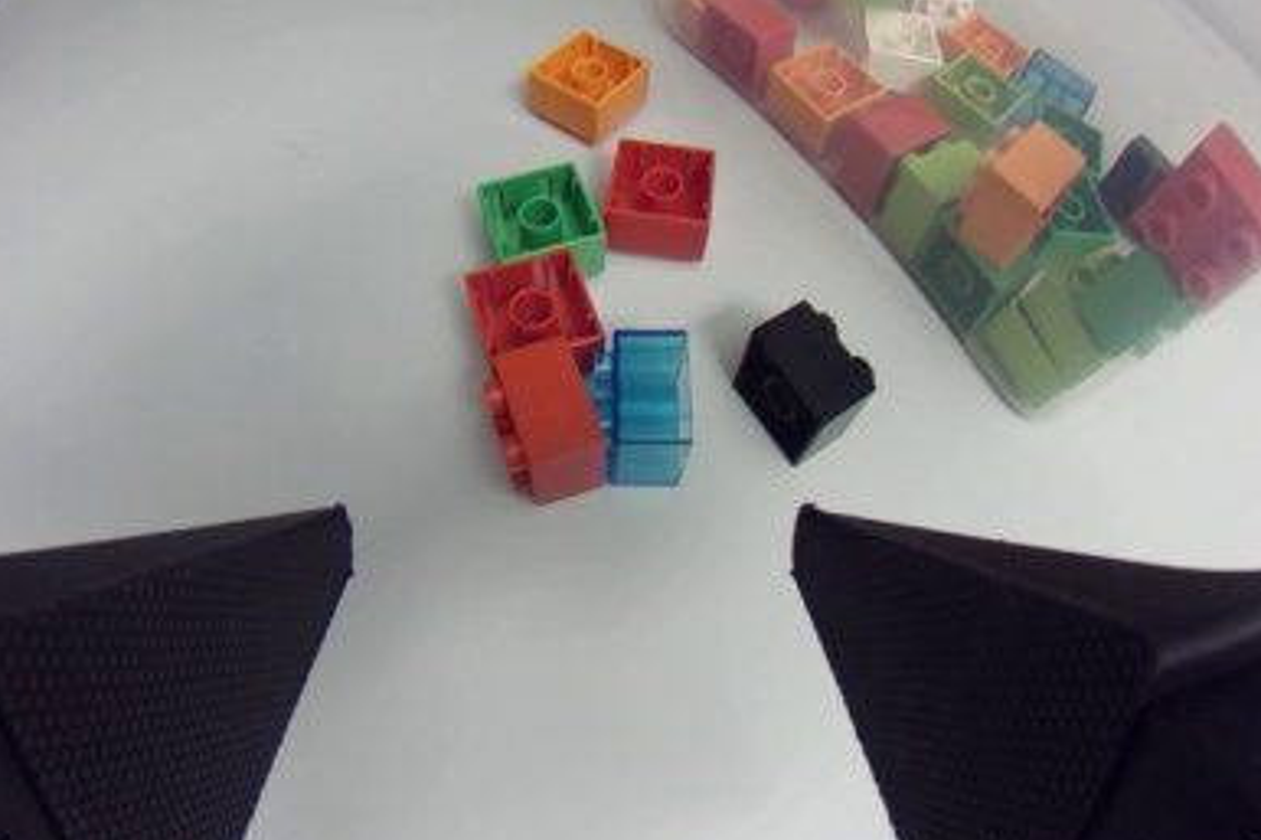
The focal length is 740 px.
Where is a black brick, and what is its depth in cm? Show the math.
Location: (805, 380)
Edges: (761, 324), (841, 431)
Apparent span = √((841 - 761)² + (431 - 324)²) = 134 px
Physical span ≈ 3.5 cm
Depth = focal length × physical span / apparent span = 740 × 3.5 / 134 = 19.3 cm
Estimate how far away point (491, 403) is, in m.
0.184
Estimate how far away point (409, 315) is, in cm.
22.8
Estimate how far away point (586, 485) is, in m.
0.194
